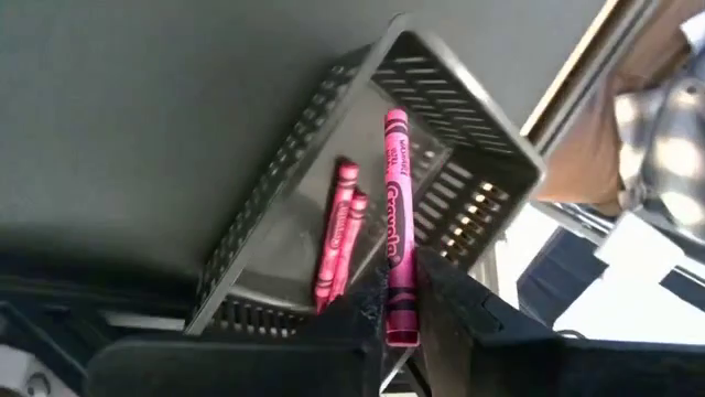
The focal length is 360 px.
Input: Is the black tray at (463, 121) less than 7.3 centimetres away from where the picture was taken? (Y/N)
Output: N
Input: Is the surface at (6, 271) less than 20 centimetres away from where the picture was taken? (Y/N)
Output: Y
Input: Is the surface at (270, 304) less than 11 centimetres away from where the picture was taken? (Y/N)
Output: N
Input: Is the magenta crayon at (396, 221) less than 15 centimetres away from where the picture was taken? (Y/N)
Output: Y
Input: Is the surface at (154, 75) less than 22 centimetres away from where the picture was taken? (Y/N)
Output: Y
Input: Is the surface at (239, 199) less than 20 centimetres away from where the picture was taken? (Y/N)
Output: Y
